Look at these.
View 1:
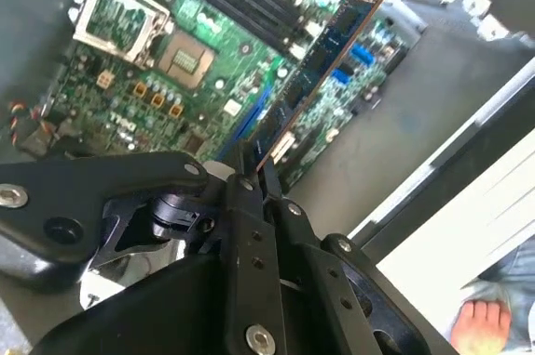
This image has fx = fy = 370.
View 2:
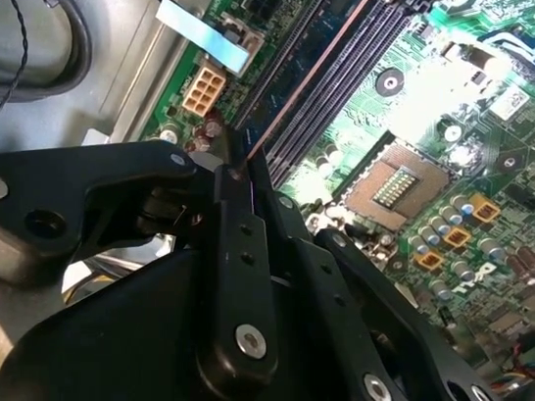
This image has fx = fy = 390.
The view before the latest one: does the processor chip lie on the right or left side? left
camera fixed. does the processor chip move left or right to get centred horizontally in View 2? left
